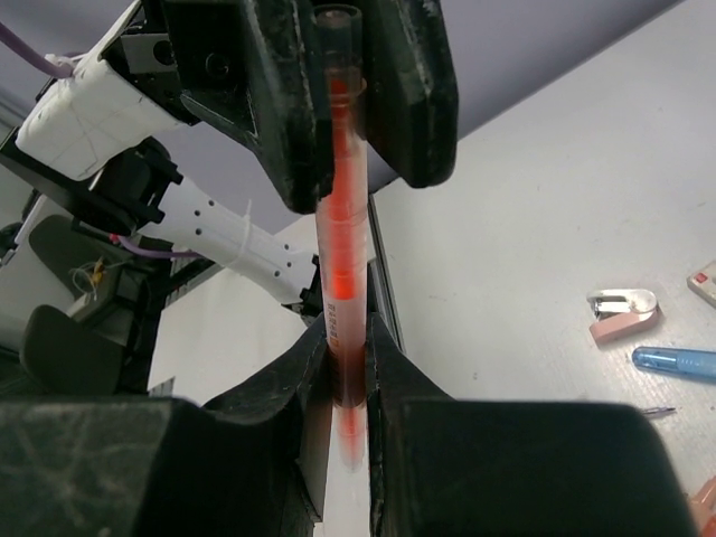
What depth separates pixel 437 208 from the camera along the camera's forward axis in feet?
2.256

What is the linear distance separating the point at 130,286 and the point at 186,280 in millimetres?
1792

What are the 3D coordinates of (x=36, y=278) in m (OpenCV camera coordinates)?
(-1.827, 0.070, 2.392)

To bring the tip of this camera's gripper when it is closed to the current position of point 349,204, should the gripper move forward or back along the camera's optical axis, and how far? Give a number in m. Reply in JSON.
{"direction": "back", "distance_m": 0.063}

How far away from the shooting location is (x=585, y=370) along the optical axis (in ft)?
1.480

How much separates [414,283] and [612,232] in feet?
0.866

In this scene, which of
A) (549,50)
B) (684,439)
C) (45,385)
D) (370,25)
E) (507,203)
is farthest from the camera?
(45,385)

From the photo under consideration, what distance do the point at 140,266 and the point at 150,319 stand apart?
32.6 centimetres

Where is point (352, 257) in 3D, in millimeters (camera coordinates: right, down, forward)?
(-3, -2, 95)

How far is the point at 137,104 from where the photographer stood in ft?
0.868

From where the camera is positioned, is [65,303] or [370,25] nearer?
[370,25]

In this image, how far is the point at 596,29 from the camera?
2.177 feet

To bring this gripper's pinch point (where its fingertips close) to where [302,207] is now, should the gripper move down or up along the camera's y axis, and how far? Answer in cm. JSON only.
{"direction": "up", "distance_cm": 2.7}

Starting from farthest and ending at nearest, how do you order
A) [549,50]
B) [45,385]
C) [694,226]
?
1. [45,385]
2. [549,50]
3. [694,226]

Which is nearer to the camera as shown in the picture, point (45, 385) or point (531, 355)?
point (531, 355)

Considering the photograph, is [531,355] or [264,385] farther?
[531,355]

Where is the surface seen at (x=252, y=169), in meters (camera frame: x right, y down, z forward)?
(-0.205, -0.170, 0.779)

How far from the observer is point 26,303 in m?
2.336

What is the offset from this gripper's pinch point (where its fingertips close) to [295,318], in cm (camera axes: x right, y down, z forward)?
(-11.7, 7.1, 60.2)

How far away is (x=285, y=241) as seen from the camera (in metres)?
0.878

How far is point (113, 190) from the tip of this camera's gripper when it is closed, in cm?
34.3

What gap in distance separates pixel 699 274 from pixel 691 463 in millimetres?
173

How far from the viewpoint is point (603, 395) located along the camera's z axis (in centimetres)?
43.1

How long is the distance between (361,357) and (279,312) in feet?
2.248

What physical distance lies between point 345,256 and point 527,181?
57.6 cm

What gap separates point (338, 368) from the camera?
0.120 m

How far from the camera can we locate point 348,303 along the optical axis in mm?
104
